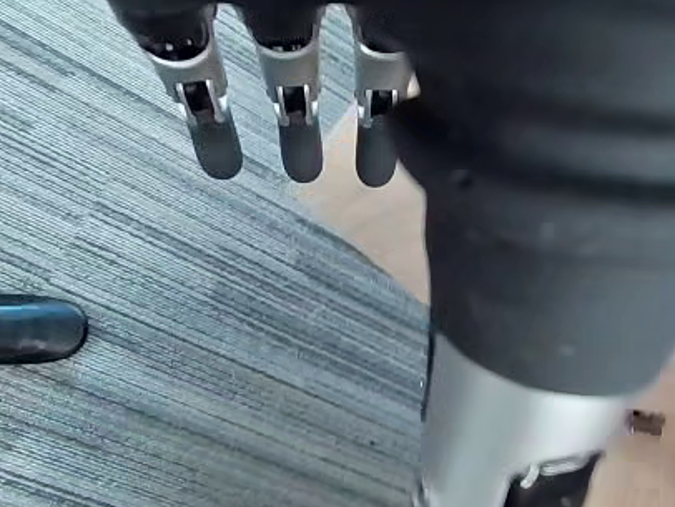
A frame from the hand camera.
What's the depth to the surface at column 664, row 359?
Maybe 58 mm.
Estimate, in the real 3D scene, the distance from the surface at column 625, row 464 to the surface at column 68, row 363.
Best guess: 670 mm.
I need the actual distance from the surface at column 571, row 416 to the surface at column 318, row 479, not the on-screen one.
roughly 581 mm
